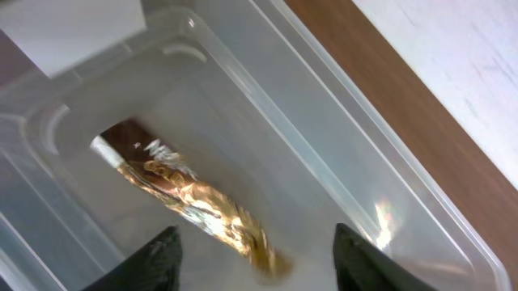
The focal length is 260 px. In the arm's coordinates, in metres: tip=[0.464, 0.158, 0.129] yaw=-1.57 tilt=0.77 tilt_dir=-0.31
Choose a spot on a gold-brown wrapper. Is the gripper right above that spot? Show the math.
Gold-brown wrapper: at (186, 194)
Where the gripper would land: (220, 229)
Gap right in the picture ~ -0.024 m
Gap up in the picture ~ 0.024 m
Picture right, in the arm's axes = (cos(yaw), sin(yaw)) = (cos(-1.57), sin(-1.57)) = (0.001, -1.000)
Picture up, in the arm's axes = (-sin(yaw), cos(yaw)) = (1.000, 0.001)
Move = gap right * picture right + gap up * picture up = -0.024 * (0.001, -1.000) + 0.024 * (1.000, 0.001) = (0.024, 0.024) m
Goal = tip + move = (0.464, 0.158) + (0.024, 0.024) = (0.488, 0.182) m
Distance to move = sqrt(0.024**2 + 0.024**2) = 0.034 m
Lined up (within 0.02 m)? 0.034 >= 0.02, so no
